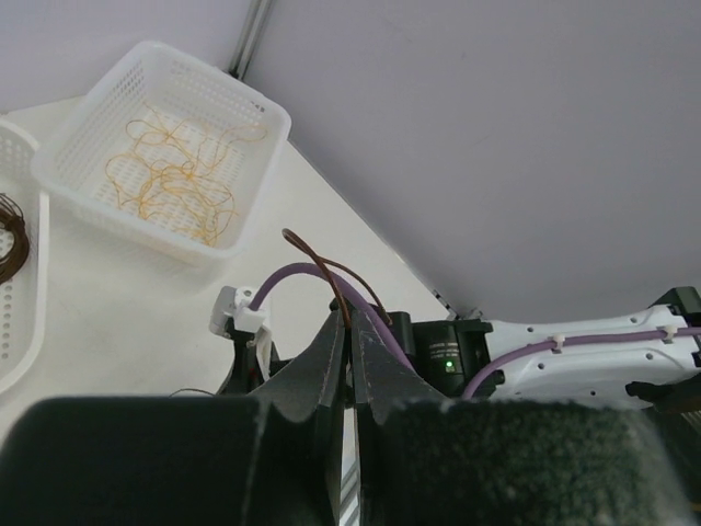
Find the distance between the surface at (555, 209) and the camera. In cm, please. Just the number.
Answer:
72.1
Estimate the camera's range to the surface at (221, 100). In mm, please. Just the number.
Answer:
755
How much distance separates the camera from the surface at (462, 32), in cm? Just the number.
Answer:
66.8
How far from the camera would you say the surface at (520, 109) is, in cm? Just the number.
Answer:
67.6
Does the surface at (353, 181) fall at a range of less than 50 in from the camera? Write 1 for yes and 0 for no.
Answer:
1
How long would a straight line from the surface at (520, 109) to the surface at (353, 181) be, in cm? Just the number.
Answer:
37.3
